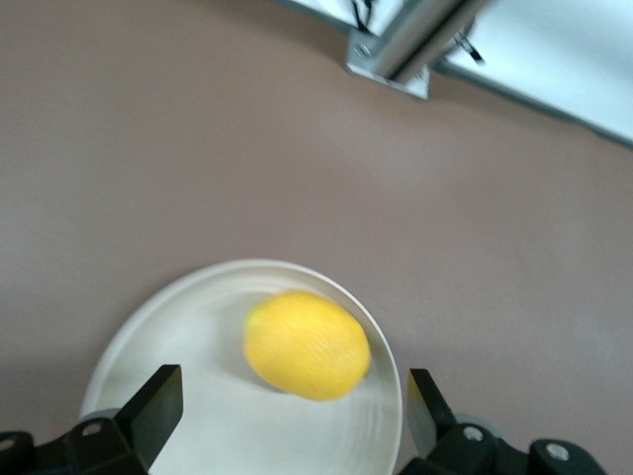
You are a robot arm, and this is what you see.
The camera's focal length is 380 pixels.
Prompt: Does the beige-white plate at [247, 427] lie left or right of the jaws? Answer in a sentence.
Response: I'd say left.

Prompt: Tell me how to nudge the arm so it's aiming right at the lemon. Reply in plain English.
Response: 0.3 centimeters to the right and 0.1 centimeters up in the end effector's frame.

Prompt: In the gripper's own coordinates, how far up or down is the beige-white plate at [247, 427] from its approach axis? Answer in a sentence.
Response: The up/down move of the end effector in its own frame that lines it up with the beige-white plate at [247, 427] is 6.3 centimeters down.

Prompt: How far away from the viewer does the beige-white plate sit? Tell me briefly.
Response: Depth: 24.4 centimeters.

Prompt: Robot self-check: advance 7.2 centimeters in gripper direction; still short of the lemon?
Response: nope

